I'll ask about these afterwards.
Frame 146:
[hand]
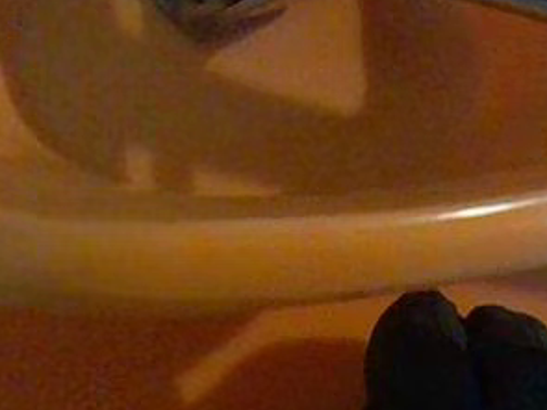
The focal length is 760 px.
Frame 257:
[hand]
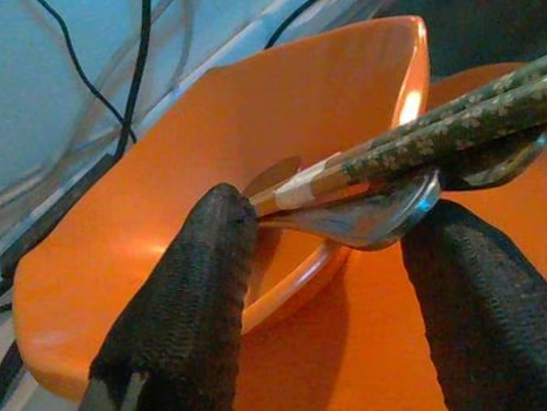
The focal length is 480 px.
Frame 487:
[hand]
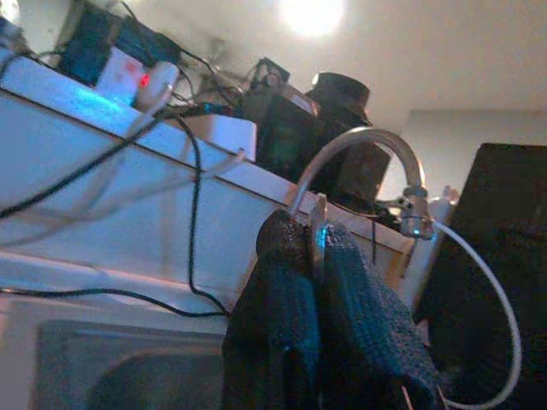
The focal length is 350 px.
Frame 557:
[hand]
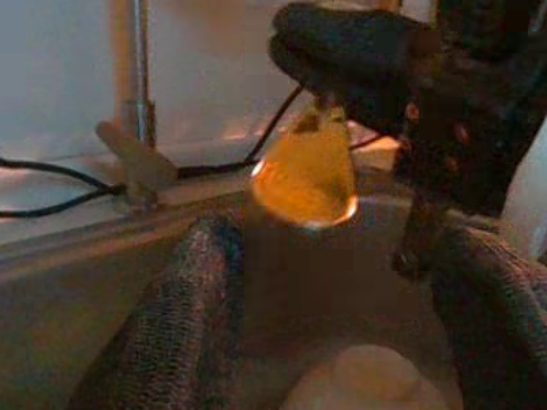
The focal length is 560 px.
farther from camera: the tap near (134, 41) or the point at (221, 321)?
the tap near (134, 41)
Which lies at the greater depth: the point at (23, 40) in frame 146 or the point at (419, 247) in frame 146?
the point at (23, 40) in frame 146
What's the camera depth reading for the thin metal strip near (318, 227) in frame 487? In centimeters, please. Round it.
8cm
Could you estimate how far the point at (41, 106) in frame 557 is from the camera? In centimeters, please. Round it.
43cm
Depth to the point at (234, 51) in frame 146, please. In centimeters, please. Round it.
15cm
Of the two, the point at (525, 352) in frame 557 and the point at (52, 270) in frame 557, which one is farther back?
the point at (52, 270) in frame 557
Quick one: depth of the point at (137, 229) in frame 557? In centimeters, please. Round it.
42cm
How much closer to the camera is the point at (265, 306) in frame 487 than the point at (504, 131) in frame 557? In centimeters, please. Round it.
7cm
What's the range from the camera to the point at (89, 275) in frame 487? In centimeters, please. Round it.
41cm
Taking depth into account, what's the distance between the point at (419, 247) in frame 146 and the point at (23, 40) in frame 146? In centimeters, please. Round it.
10cm
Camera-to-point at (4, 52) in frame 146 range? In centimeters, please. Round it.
13cm
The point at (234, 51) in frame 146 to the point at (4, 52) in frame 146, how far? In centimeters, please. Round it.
4cm
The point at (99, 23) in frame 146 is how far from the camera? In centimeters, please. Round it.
14cm
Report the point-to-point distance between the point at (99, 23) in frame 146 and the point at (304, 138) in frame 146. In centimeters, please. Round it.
4cm
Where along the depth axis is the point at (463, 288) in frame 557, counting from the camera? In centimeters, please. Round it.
9cm
